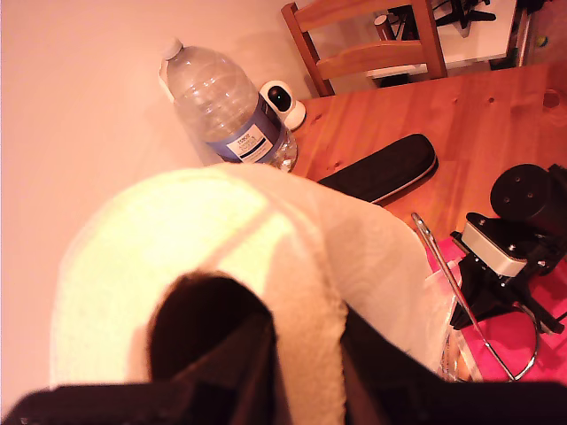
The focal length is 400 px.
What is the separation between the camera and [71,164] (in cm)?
65.8

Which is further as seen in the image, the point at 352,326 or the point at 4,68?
the point at 4,68

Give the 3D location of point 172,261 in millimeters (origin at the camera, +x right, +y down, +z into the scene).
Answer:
(-33, 12, 111)

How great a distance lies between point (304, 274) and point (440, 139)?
0.703 m

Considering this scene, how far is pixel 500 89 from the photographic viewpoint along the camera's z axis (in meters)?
0.717

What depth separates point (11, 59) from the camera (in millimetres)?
579

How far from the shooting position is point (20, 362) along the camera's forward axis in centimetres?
62.3

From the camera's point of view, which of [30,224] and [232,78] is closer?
[30,224]

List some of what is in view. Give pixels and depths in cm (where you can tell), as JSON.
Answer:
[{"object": "water bottle", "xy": [222, 106]}, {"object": "metallic stand", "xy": [460, 297], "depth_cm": 49.1}, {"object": "paper towel roll", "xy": [222, 266], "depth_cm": 10.6}]

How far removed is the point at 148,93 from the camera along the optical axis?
758mm

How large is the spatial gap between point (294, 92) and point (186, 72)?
44.3 cm

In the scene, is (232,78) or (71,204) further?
(232,78)

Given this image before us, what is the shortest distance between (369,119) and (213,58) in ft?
1.124

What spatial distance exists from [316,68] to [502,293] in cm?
75.2

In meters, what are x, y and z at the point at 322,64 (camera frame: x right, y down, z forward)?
(0.081, -0.385, 1.010)

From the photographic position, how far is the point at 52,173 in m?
0.637

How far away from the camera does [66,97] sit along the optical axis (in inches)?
25.36

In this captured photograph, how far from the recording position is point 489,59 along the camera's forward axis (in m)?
1.247
